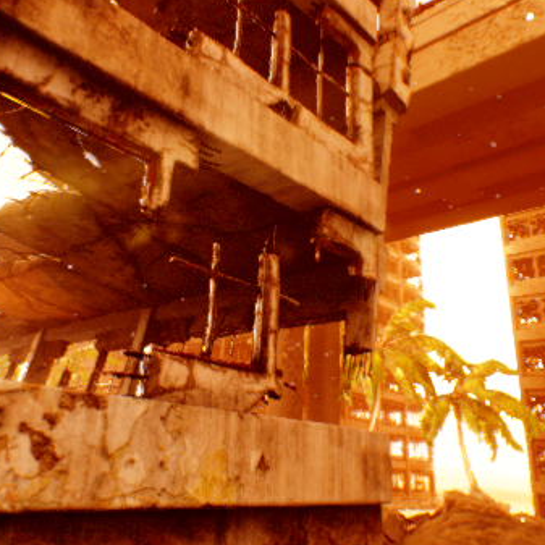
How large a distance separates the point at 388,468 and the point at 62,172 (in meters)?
5.18

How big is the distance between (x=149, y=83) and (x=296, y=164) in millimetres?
1874

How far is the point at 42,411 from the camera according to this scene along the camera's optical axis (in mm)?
3073

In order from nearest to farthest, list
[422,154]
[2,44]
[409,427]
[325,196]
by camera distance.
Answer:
[2,44] → [325,196] → [422,154] → [409,427]

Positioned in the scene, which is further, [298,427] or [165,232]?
[165,232]

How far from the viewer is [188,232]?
23.8ft

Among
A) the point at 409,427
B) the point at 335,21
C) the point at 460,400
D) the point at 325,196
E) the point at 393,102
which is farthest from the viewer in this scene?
the point at 409,427

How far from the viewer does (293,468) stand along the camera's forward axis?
4.60 meters

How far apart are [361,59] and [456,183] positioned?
18.6m

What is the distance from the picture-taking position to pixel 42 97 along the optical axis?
3.52 meters

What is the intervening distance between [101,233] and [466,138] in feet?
56.4

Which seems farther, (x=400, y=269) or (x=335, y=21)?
(x=400, y=269)

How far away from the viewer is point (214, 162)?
5016 mm

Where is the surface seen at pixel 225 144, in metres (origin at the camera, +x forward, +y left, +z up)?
(4.70, 0.45, 1.19)

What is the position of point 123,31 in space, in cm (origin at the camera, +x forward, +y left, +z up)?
(400, 121, 196)

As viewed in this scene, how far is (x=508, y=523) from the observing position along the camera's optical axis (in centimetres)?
900

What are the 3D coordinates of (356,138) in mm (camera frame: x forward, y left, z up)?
(6731, -1076, 1767)

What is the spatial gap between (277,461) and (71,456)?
1.86 meters

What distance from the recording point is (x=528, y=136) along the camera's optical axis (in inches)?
807

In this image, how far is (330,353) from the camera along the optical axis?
26541 mm

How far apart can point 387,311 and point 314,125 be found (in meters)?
49.9

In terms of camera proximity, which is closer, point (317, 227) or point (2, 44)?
point (2, 44)

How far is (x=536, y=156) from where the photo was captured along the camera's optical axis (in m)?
21.8
